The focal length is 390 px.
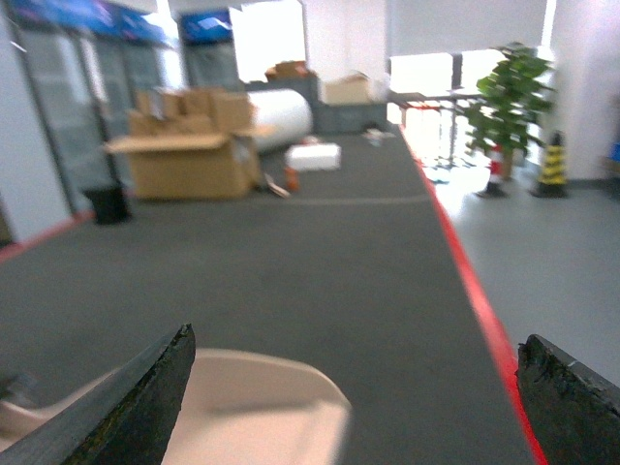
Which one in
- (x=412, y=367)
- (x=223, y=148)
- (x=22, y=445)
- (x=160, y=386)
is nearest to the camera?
(x=22, y=445)

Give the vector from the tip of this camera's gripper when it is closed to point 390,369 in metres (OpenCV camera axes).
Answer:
(0.107, 0.180, 0.507)

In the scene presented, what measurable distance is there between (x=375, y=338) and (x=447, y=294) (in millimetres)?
217

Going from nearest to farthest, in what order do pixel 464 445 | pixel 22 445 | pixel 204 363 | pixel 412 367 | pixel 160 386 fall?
pixel 22 445
pixel 160 386
pixel 204 363
pixel 464 445
pixel 412 367

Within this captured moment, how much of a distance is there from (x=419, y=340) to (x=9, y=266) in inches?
43.28

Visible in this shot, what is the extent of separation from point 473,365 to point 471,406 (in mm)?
88

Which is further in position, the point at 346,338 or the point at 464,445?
the point at 346,338

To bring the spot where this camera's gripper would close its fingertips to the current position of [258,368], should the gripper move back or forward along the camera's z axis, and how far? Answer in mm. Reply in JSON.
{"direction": "forward", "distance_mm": 201}

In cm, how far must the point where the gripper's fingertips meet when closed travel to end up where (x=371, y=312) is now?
67.4

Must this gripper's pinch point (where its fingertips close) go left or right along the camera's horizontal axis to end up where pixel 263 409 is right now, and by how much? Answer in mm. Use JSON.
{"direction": "left", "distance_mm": 51}

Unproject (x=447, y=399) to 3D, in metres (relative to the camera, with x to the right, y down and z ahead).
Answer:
(0.183, 0.224, 0.543)

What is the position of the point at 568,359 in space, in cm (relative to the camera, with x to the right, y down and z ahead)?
(5.4, 2.6, 8.4)

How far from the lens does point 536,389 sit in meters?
0.090

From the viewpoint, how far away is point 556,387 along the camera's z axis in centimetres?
8.3

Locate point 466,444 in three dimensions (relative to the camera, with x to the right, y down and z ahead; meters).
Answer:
(0.184, 0.251, 0.475)

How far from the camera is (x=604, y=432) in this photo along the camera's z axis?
72mm

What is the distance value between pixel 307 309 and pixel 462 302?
30.9 cm

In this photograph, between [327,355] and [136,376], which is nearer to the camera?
[136,376]

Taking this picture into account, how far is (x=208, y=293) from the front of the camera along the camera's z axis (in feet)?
2.843

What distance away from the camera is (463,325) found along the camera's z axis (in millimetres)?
703

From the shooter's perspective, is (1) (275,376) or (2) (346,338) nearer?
(1) (275,376)

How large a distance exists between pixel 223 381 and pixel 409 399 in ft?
1.112

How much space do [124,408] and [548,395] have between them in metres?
0.088

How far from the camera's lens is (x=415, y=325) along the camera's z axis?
0.708 meters

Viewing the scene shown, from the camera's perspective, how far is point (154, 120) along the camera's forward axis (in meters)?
1.489

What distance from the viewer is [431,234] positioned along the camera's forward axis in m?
1.093

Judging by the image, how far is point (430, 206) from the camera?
1322mm
